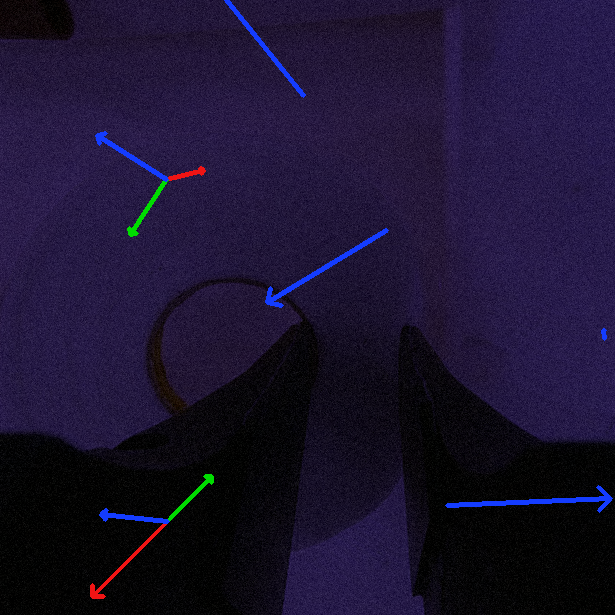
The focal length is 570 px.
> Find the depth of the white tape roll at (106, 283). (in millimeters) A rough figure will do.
139
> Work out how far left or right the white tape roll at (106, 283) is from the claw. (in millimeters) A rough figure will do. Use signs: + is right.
-62
